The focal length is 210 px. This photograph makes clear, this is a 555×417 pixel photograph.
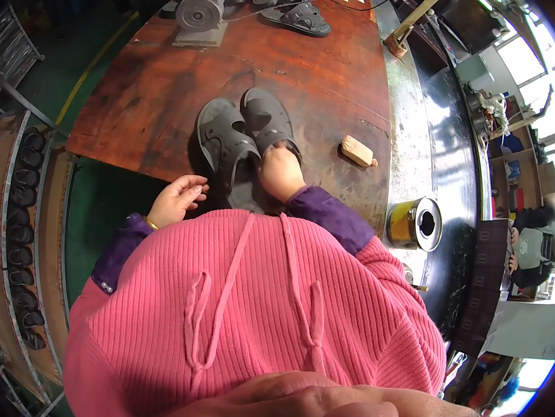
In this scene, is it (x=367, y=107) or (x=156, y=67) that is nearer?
(x=156, y=67)

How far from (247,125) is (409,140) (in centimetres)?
56.4

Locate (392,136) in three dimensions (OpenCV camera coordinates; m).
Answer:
(0.373, -0.229, 0.589)

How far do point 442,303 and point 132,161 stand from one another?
1209mm

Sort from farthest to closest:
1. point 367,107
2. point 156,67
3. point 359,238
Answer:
point 367,107 → point 156,67 → point 359,238

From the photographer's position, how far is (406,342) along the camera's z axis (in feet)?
0.45

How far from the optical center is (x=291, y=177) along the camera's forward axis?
37.7 cm

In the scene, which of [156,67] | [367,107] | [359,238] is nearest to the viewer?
[359,238]

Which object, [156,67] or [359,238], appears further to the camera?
[156,67]

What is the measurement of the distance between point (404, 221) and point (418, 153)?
0.32 metres

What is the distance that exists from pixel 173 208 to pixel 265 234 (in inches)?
6.58

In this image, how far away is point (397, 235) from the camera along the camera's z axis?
493 millimetres

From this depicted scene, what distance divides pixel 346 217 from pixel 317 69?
472 millimetres

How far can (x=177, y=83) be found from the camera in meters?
0.43

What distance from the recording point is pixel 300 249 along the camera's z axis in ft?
0.78

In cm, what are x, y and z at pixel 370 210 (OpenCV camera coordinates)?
(24.7, 0.5, 52.9)

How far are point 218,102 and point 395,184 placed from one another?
0.53 metres

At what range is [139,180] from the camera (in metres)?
0.89

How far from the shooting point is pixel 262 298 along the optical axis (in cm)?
19.2

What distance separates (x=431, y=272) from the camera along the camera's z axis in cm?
64.6

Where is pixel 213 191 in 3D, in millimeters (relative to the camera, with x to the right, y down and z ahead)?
(-125, -32, 404)

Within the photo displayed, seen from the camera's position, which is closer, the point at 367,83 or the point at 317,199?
the point at 317,199

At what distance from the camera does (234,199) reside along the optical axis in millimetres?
402
